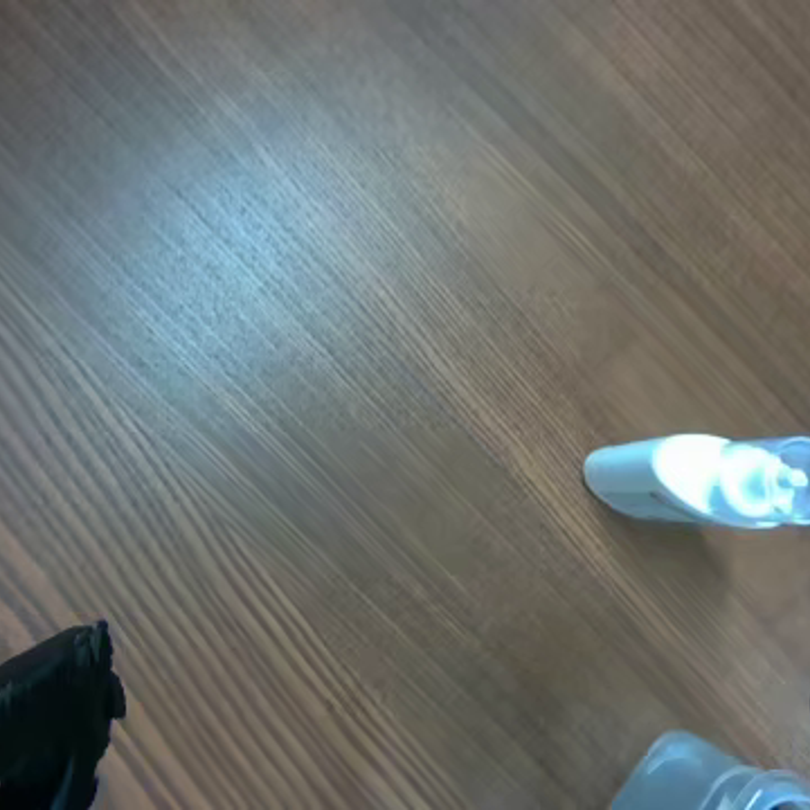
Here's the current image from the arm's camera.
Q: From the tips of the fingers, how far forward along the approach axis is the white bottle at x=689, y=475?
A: 17.2 cm
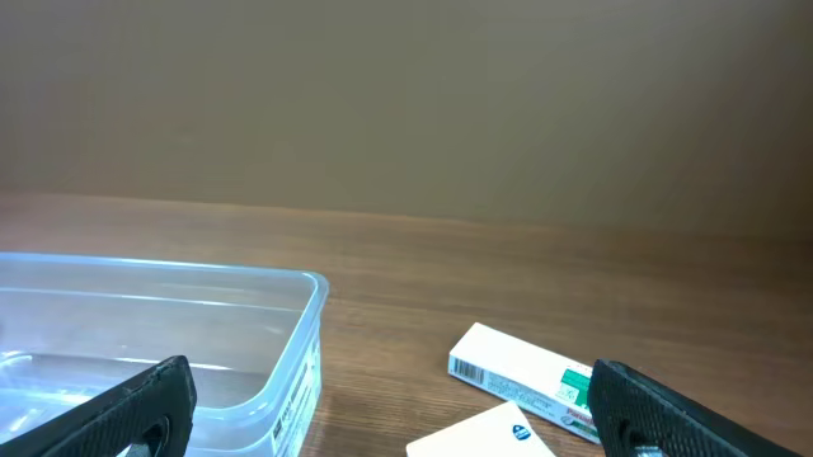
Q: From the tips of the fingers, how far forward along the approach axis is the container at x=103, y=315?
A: 19.7 cm
